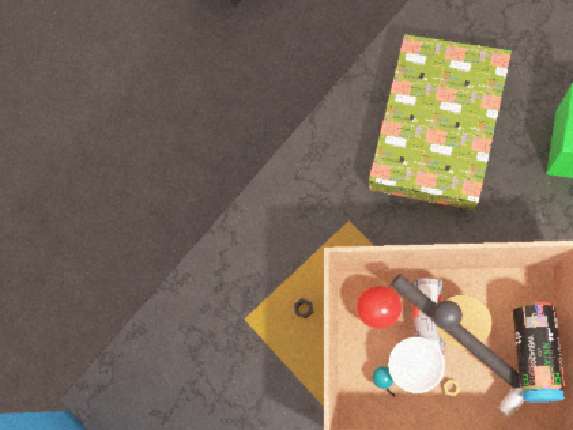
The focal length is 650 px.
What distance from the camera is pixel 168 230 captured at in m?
2.22

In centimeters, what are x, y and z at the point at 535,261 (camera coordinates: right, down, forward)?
(42.6, 8.1, 110.3)

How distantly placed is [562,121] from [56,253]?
172.7cm

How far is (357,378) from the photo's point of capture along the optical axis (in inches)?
44.98

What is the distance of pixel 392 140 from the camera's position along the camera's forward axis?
120.1cm

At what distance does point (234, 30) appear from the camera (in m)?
2.38

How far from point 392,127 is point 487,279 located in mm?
327

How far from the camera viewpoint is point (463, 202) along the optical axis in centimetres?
116.6

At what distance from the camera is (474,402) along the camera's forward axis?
3.610ft

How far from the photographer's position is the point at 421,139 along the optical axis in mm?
1193

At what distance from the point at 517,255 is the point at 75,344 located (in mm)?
1593

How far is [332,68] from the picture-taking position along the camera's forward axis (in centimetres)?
228.4

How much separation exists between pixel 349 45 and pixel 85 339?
1347 millimetres

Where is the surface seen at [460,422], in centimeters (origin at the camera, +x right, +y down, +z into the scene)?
(30.3, 36.0, 109.4)
